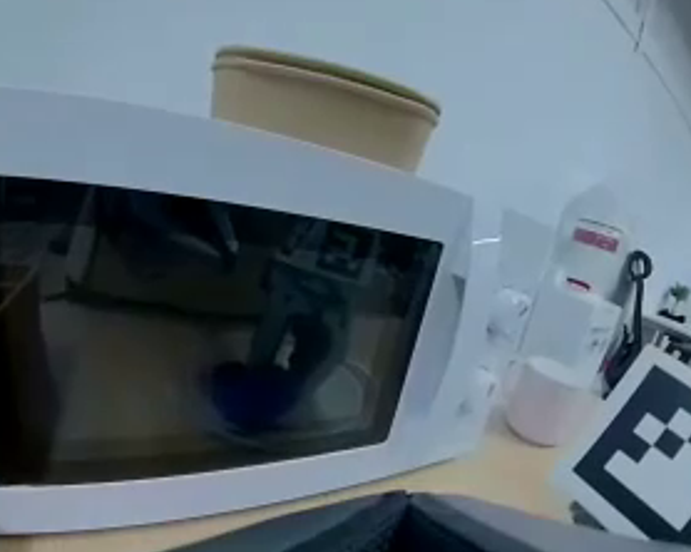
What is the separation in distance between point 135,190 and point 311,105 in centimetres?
12.4

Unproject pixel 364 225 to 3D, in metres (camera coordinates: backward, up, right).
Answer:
(-0.219, 0.030, 0.010)

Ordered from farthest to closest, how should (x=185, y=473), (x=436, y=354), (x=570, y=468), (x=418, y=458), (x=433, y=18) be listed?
(x=433, y=18)
(x=418, y=458)
(x=436, y=354)
(x=185, y=473)
(x=570, y=468)

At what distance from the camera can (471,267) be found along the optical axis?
24.8 cm

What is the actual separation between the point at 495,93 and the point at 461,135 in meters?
0.21

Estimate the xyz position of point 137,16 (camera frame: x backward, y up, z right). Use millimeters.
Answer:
(-698, 558, -459)

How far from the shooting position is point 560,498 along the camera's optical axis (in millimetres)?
308

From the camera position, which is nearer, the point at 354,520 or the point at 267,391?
the point at 354,520

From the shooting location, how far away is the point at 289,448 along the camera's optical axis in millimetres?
247

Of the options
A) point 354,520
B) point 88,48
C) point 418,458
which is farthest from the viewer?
point 88,48

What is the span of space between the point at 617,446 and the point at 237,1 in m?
1.02

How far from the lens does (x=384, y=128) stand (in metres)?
0.24

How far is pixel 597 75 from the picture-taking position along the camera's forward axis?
1.34m

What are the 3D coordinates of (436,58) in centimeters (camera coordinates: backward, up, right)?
(-101.8, 65.1, 25.1)

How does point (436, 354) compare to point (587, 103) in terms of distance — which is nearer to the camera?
point (436, 354)

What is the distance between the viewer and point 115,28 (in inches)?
27.07

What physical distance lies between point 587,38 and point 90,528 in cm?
197.1

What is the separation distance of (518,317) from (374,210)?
0.16m

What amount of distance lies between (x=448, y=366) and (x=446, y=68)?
1065 mm

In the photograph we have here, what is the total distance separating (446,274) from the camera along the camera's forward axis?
0.26 m

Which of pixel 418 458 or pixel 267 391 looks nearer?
pixel 267 391

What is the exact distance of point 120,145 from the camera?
153mm

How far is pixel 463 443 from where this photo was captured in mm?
337
